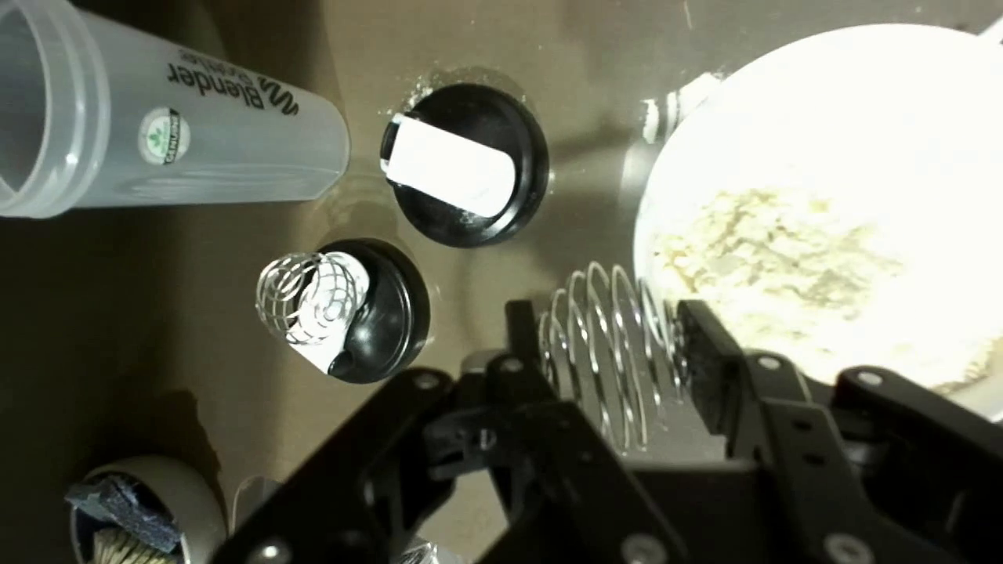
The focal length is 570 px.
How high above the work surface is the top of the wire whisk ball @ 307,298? Around 9.3 cm.
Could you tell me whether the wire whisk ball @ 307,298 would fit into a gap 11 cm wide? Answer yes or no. Yes.
